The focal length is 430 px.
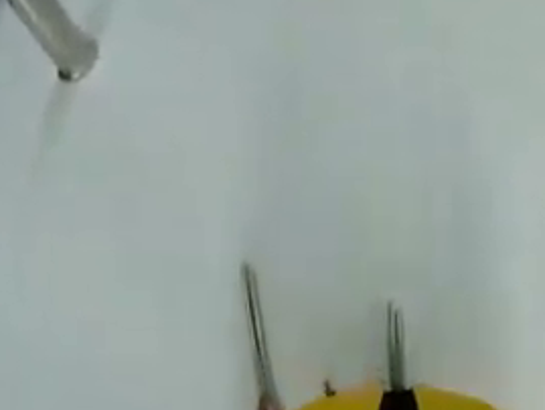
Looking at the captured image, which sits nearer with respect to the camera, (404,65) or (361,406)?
(361,406)

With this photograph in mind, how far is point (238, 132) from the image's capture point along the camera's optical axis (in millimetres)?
165

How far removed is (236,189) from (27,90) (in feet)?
0.51

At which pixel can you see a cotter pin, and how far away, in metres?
(396,337), 0.125 metres

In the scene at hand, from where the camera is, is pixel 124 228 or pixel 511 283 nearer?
pixel 511 283

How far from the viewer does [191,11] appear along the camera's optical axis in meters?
0.20

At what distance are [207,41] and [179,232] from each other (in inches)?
3.55

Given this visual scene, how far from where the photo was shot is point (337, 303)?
133 millimetres

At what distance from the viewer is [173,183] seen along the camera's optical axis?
0.16 m

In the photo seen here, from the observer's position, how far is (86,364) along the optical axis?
0.481 ft

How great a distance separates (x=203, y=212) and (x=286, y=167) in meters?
0.03

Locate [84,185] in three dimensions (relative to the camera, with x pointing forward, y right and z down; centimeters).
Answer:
(17.5, -8.4, -0.8)

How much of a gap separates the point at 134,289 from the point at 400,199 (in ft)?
0.33

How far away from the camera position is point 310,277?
13.8 centimetres

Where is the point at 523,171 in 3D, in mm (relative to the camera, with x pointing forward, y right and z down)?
(133, 88, -12)

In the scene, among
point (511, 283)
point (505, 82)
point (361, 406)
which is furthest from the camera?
point (505, 82)

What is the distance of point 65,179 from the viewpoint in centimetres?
17.9

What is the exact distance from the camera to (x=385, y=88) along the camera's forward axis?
0.16m
